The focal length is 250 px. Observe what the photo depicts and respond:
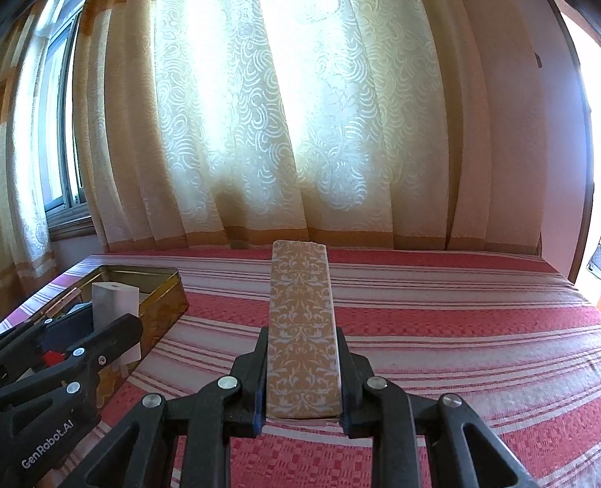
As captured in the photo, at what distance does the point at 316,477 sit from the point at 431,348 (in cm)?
16.0

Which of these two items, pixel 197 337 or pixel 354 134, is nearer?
pixel 197 337

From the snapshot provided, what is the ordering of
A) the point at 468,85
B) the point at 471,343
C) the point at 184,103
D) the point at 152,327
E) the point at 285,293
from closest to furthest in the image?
the point at 285,293
the point at 471,343
the point at 152,327
the point at 468,85
the point at 184,103

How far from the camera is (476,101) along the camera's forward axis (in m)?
0.286

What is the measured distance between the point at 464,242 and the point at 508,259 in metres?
0.107

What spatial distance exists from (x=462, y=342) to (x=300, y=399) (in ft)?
0.716

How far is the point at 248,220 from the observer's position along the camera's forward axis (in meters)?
0.463

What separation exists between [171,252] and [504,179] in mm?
678

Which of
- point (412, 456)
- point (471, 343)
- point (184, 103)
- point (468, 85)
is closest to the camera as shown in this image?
point (412, 456)

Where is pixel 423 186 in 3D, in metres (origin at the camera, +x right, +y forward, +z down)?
(0.207, 0.383, -0.100)

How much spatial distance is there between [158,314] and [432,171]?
0.444m

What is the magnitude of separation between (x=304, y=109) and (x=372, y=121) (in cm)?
11.2

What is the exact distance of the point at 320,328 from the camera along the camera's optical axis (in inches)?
3.45

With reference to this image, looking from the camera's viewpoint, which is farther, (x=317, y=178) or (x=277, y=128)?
(x=317, y=178)

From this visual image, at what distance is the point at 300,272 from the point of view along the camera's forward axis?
0.343 ft

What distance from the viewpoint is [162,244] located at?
0.504 metres

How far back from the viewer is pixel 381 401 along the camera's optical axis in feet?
0.205

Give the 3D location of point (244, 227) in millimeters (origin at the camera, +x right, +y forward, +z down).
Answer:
(-106, 474, -33)

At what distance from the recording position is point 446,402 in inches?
2.26

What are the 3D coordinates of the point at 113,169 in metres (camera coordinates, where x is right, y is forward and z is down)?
(-0.412, 0.433, -0.178)

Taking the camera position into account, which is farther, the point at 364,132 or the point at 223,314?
the point at 364,132

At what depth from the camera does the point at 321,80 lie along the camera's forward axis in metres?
0.338

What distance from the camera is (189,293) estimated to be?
33.5cm
